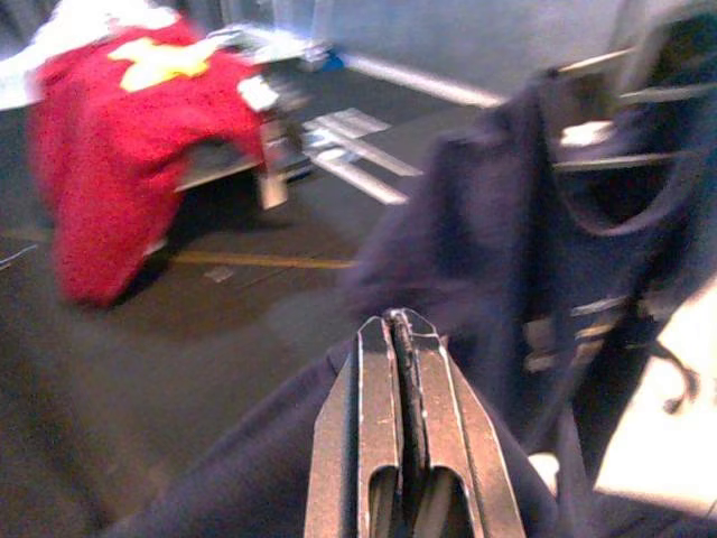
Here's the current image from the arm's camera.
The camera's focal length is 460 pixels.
### Based on this photo, what's the distance between the spot at (500, 454) and the spot at (136, 75)?
A. 2241 millimetres
B. 1336 millimetres
B. 1336 millimetres

### What depth does the camera see the spot at (136, 75) at?
A. 2341 millimetres
B. 1152 millimetres
B. 1152 millimetres

### Please give distance of the spot at (356, 410) from the spot at (197, 111).
A. 1178 millimetres
B. 544 millimetres
A. 1178 millimetres

### What is the distance between the camera and the spot at (329, 402)?
A. 57 millimetres
B. 82 millimetres
C. 175 millimetres
D. 120 millimetres
B. 82 millimetres

### Judging from the image, how far is the spot at (329, 402) from the spot at (278, 128)?
A. 3956 millimetres
B. 2132 millimetres
C. 1149 millimetres
D. 619 millimetres
C. 1149 millimetres

### Let me know the depth of the spot at (500, 454).
A. 19 millimetres
B. 37 millimetres
C. 71 millimetres
C. 71 millimetres

### Is the distance from the camera to the spot at (197, 111) smaller than the distance from the camera to the spot at (356, 410)?
A. No
B. Yes
A. No

